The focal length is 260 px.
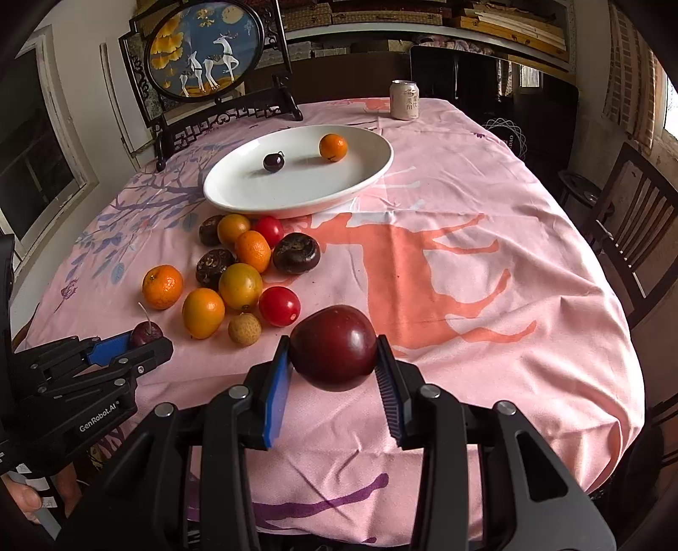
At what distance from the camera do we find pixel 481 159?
0.33 metres

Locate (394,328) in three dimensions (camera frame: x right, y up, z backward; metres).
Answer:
(0.042, -0.037, -0.181)

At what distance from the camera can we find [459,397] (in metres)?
0.14

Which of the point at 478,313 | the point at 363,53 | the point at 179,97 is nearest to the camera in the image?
the point at 478,313

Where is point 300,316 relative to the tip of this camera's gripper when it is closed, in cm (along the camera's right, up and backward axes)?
(-2.8, 0.6, -6.8)

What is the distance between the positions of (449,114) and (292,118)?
38.9cm

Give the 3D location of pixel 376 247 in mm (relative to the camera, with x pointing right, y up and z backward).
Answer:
(37, 26, -234)

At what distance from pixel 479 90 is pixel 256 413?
298.0cm

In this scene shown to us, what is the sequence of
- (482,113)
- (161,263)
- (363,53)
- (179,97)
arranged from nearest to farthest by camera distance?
1. (161,263)
2. (179,97)
3. (363,53)
4. (482,113)

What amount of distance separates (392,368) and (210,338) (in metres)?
0.16

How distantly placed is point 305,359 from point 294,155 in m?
0.36

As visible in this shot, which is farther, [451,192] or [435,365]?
[451,192]

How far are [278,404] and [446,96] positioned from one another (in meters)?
3.23

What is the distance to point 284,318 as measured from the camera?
180mm

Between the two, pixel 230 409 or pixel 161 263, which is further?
pixel 161 263

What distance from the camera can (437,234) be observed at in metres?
0.23

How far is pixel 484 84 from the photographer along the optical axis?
171.8cm

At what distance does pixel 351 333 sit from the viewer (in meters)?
0.11

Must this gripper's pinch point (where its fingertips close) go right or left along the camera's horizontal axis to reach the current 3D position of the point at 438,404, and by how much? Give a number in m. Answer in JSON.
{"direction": "right", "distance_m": 0.030}

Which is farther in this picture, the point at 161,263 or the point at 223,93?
the point at 223,93

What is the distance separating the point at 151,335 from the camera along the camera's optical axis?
0.508 feet

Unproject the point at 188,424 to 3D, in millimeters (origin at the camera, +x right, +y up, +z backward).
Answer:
(-47, -47, -63)

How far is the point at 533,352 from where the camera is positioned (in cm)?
14.3

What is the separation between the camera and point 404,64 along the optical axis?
876mm

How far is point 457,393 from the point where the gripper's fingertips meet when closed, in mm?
84

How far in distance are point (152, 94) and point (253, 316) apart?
1.84 m

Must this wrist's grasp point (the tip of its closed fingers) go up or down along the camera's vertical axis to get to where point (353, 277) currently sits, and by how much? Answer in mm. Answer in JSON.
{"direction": "up", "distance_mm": 36}
